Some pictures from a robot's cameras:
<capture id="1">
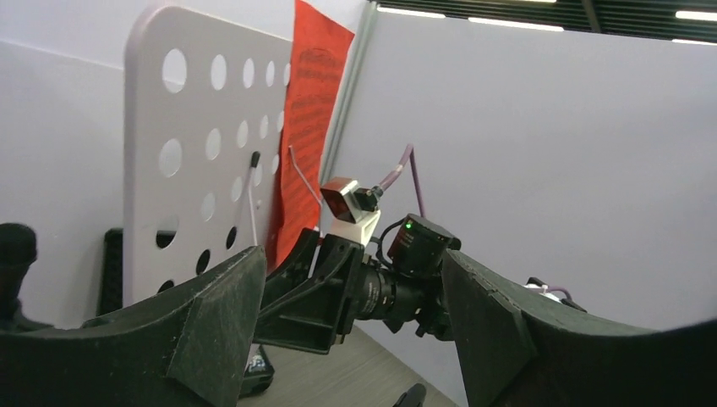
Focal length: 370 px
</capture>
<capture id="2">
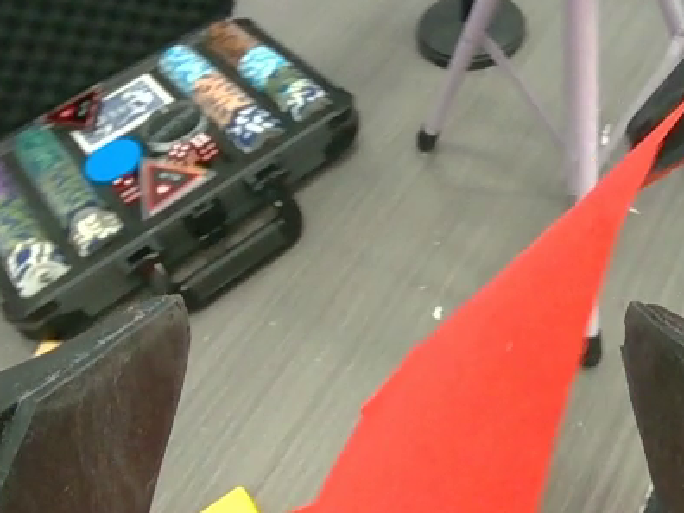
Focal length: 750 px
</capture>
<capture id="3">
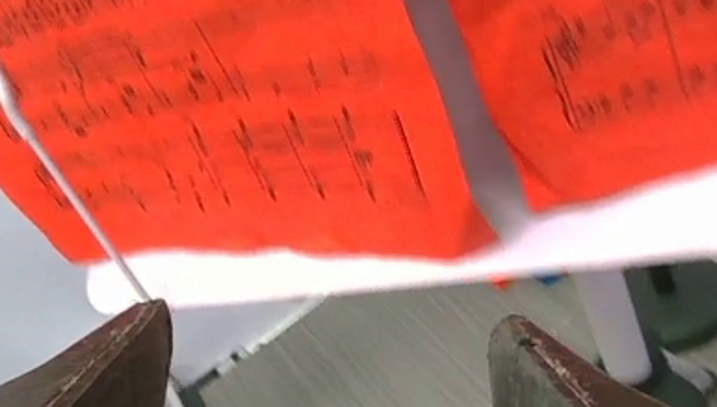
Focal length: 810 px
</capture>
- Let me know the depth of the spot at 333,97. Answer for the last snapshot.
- 21.6 cm.
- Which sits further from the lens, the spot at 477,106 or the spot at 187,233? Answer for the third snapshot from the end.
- The spot at 477,106.
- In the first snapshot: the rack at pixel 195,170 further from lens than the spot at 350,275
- No.
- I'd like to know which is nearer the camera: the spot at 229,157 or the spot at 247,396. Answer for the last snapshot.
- The spot at 229,157.
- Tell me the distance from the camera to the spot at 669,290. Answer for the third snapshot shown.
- 70.6 cm.
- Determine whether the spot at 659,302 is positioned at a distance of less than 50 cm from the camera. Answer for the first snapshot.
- No.
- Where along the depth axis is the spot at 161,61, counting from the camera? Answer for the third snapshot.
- 24.2 cm.
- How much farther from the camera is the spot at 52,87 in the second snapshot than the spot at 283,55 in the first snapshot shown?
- 41.9 cm.
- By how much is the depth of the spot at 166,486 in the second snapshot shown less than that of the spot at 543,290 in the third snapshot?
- 25.0 cm.
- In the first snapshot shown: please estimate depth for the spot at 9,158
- 62.9 cm.
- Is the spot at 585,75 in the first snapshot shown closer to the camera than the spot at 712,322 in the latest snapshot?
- No.
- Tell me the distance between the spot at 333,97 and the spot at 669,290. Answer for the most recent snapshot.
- 57.3 cm.
